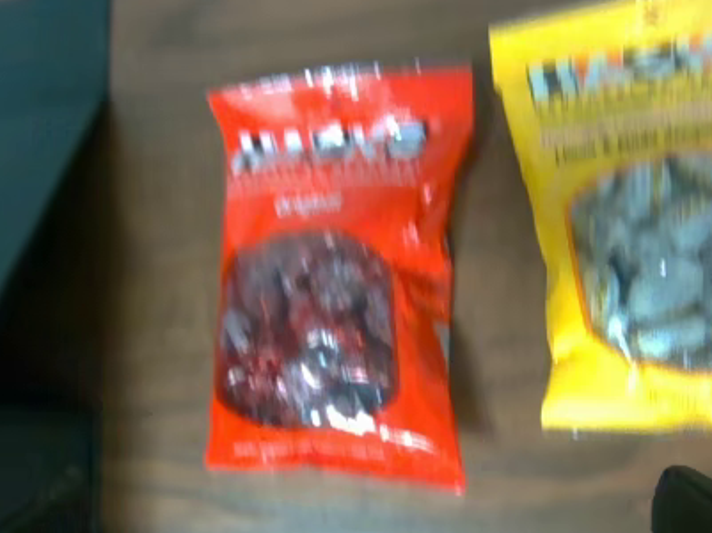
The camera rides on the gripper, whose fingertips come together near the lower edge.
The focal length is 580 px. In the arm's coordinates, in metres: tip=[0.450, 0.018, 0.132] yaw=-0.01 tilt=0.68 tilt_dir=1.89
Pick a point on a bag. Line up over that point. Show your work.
Bag: at (343, 135)
Spot straight below the gripper: (446, 468)
Offset right in the image ≈ -0.040 m
Offset up in the image ≈ 0.132 m
Image right, in the arm's axes = (cos(yaw), sin(yaw)) = (cos(-0.01), sin(-0.01)) = (1.000, -0.010)
Image up, in the arm's axes = (-sin(yaw), cos(yaw)) = (0.010, 1.000)
Move = offset right × image right + offset up × image up = -0.040 × (1.000, -0.010) + 0.132 × (0.010, 1.000) = (-0.039, 0.132) m
Goal = tip + move = (0.450, 0.018) + (-0.039, 0.132) = (0.411, 0.150) m
Distance to move = √((-0.039)² + 0.132²) = 0.138 m
Lined up to begin with (within 0.02 m)? 0.138 ≥ 0.02, so no
